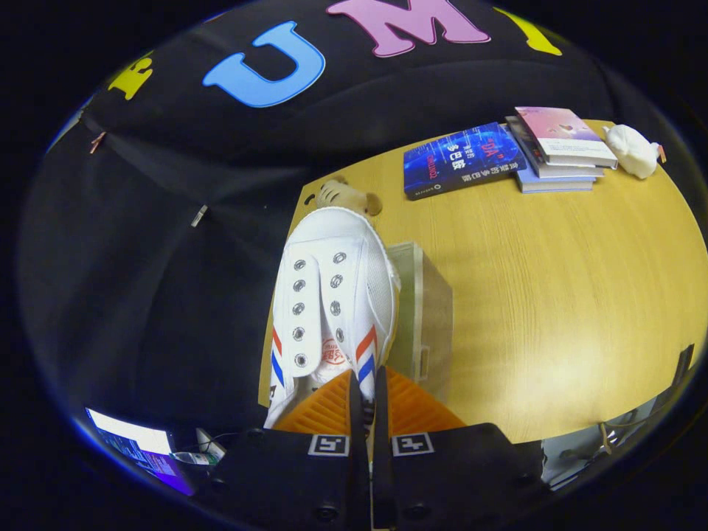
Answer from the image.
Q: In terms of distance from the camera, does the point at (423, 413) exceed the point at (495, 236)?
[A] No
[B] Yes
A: [A]
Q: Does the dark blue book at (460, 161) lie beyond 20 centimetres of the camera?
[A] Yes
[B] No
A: [A]
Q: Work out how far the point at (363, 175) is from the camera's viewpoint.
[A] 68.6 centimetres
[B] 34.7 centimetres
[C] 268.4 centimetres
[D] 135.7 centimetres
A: [A]
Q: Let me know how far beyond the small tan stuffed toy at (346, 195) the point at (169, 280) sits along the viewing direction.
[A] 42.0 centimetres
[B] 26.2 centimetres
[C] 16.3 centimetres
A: [C]
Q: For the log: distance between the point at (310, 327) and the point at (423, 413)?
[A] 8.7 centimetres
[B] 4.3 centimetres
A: [A]
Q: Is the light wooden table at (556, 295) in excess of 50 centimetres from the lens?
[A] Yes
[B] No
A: [B]
